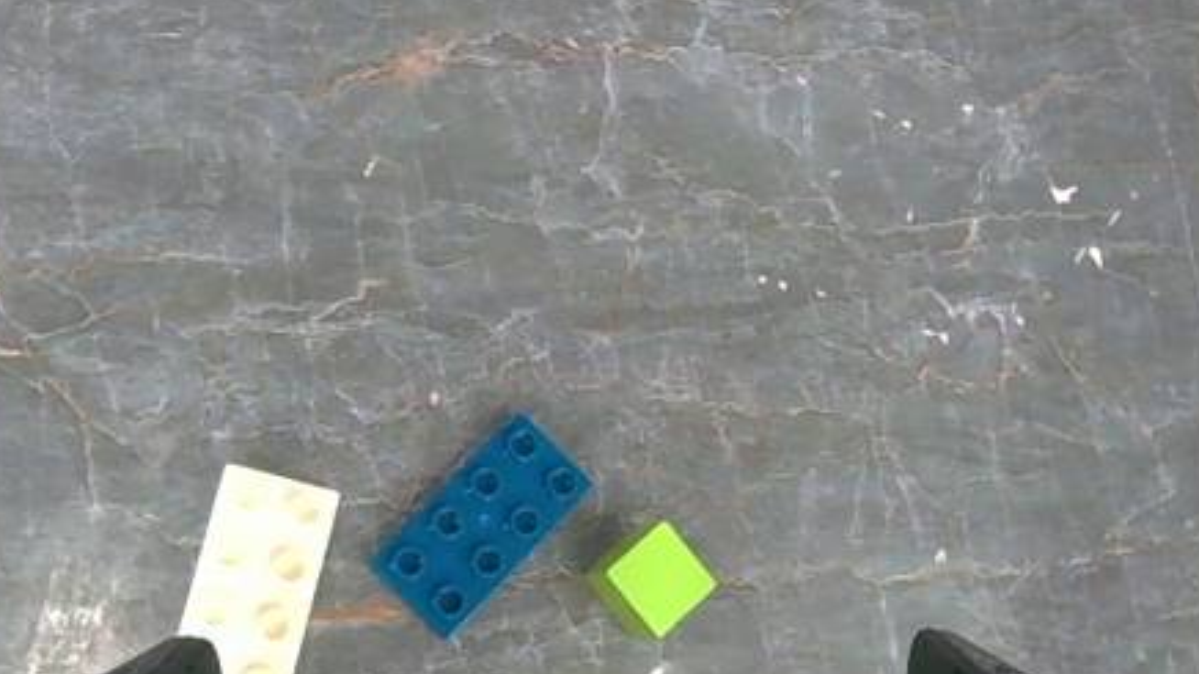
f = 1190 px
To tow the lime-green studded toy brick @ x=647, y=579 farther from the blue block @ x=463, y=546, which way should the robot drag it, left or right?
=> right
If a detector's box for the blue block @ x=463, y=546 landed squarely on the lime-green studded toy brick @ x=647, y=579, is the box displaced to the left or right of where it belongs?
=> right
